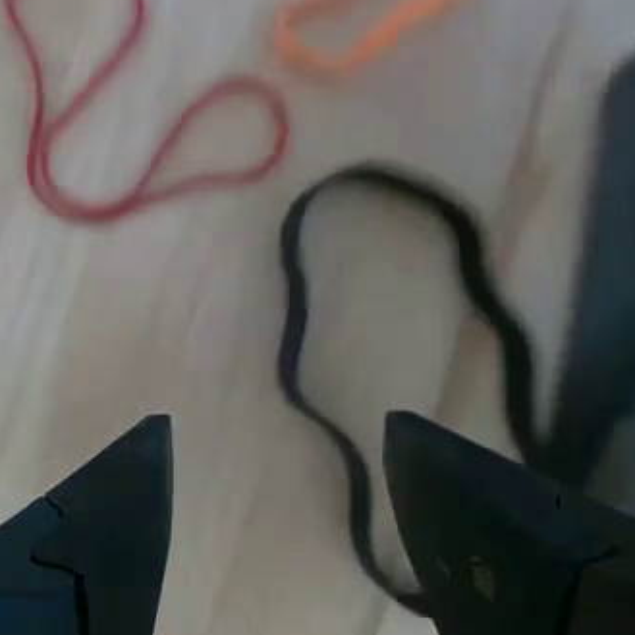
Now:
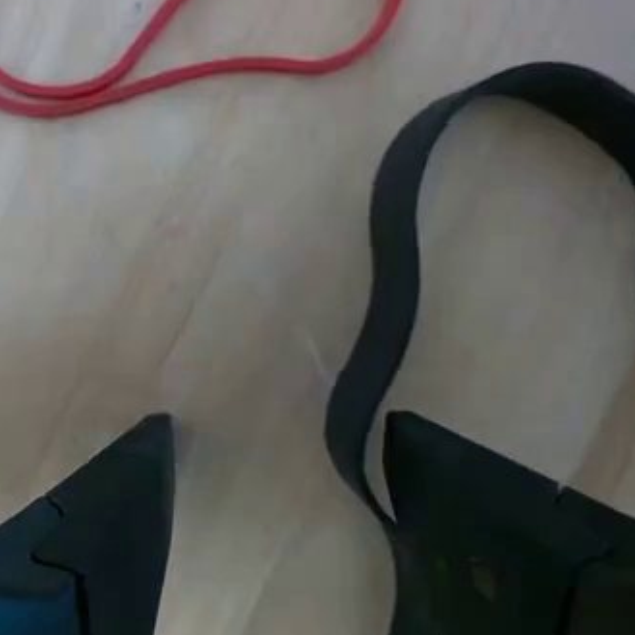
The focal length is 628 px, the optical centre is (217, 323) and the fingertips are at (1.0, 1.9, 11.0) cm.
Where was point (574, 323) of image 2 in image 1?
[420, 308]
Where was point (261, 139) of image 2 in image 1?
[218, 221]
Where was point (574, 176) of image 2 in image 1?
[402, 222]
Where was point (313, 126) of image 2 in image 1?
[246, 210]
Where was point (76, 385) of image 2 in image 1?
[129, 377]
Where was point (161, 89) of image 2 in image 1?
[160, 200]
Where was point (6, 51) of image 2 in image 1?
[73, 184]
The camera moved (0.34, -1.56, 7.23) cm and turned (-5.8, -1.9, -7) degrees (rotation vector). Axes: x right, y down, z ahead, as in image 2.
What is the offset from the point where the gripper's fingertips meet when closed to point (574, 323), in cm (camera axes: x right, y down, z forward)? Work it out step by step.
Same point in image 1: (420, 308)
Lens distortion: small
Without the rotation = (420, 308) rotated by (5.8, 1.9, 7) degrees = (449, 270)
Shift in x = 449 - 574 = -125 px
Pixels from centre = 449 - 217 = 232 px
Depth = (focal length · move right - pixels from centre · move ahead) / shift = (628 · 0.34 - 232 · 7.23) / (-125) = (213.52 - 1677.36) / (-125) = -1463.84 / (-125) = 11.7 cm
Right of the camera = (x - centre x) · depth / focal length = (574 - 217) · 11.7 / 628 = 6.7 cm
Down from the camera = (y - centre y) · depth / focal length = (323 - 323) · 11.7 / 628 = 0.0 cm
Offset = (right, down, depth) - fingertips = (6.7, 0.0, 11.7) - (1.0, 1.9, 11.0) = (5.7, -1.9, 0.7) cm
Between the fingers? no
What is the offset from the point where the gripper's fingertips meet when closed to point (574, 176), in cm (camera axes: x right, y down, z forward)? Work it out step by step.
Same point in image 1: (402, 222)
Lens distortion: small
Without the rotation = (402, 222) rotated by (5.8, 1.9, 7) degrees = (444, 180)
Shift in x = 444 - 574 = -130 px
Pixels from centre = 444 - 217 = 227 px
Depth = (focal length · move right - pixels from centre · move ahead) / shift = (628 · 0.34 - 227 · 7.23) / (-130) = (213.52 - 1641.21) / (-130) = -1427.69 / (-130) = 11.0 cm
Right of the camera = (x - centre x) · depth / focal length = (574 - 217) · 11.0 / 628 = 6.3 cm
Down from the camera = (y - centre y) · depth / focal length = (176 - 323) · 11.0 / 628 = -2.6 cm
Offset = (right, down, depth) - fingertips = (6.3, -2.6, 11.0) - (1.0, 1.9, 11.0) = (5.3, -4.5, 0.0) cm
Between the fingers? no
